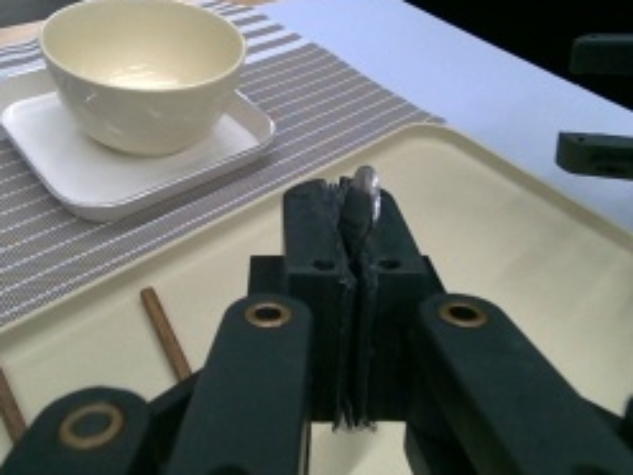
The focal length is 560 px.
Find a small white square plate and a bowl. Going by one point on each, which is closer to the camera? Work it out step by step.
Small white square plate: at (105, 182), depth ≈ 32.5 cm
Bowl: at (141, 52), depth ≈ 37.9 cm
Compare the depths: 32.5 < 37.9
Closer: small white square plate
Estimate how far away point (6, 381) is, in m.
0.223
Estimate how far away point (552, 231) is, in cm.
34.8
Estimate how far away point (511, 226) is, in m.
0.349
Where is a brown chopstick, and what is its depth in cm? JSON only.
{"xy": [149, 297], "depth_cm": 26.2}
